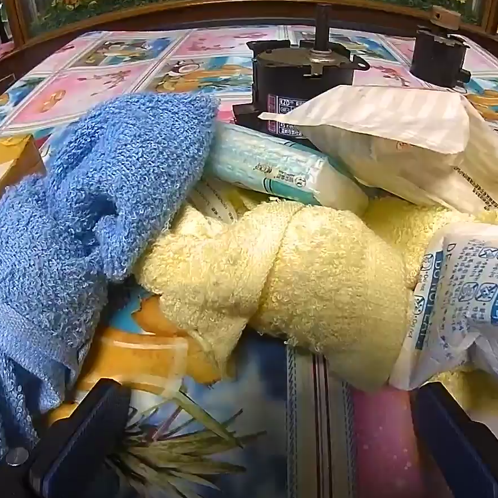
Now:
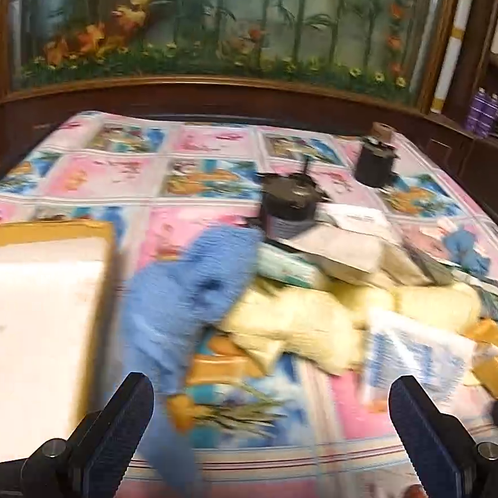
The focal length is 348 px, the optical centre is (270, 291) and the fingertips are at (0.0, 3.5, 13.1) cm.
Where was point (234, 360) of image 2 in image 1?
[171, 344]
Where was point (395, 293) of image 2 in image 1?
[493, 220]
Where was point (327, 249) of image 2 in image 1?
[353, 118]
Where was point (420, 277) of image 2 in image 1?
out of view
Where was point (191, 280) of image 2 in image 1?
[64, 200]
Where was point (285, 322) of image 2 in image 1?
[250, 275]
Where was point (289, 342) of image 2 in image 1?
[258, 316]
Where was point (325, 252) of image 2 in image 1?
[348, 121]
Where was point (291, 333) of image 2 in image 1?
[263, 296]
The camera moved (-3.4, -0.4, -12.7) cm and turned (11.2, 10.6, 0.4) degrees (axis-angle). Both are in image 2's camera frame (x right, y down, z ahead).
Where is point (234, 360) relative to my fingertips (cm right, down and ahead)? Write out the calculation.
Same point in image 1: (171, 344)
Lens distortion: small
Corrected for the turn = (171, 344) rotated by (-11.2, -10.6, -0.4) degrees = (89, 425)
Shift in x = 89 − 234 = -145 px
Pixels from centre = 89 − 270 = -181 px
Depth = (focal length × move right − pixels from centre × move ahead) / shift = (348 × (-3.4) − (-181) × (-12.7)) / (-145) = (-1183.2 − 2298.7) / (-145) = -3481.9 / (-145) = 24.0 cm
Right of the camera = (x − centre x) × depth / focal length = (234 − 270) × 24.0 / 348 = -2.5 cm
Down from the camera = (y − centre y) × depth / focal length = (360 − 291) × 24.0 / 348 = 4.8 cm
From the fingertips = (right, down, depth) − fingertips = (-2.5, 4.8, 24.0) − (0.0, 3.5, 13.1) = (-2.5, 1.3, 10.9) cm
Is that point where the fingertips would close? no
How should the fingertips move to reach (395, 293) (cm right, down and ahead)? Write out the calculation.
Same point in image 1: (493, 220)
Lens distortion: too large to triangulate
Depth by eye ≈ 24.3 cm
Right of the camera ≈ 9.2 cm
Down from the camera ≈ 0.1 cm
From the fingertips = (right, down, depth) − fingertips = (9.2, 0.1, 24.3) − (0.0, 3.5, 13.1) = (9.2, -3.4, 11.2) cm
Is that point where the fingertips would close? no
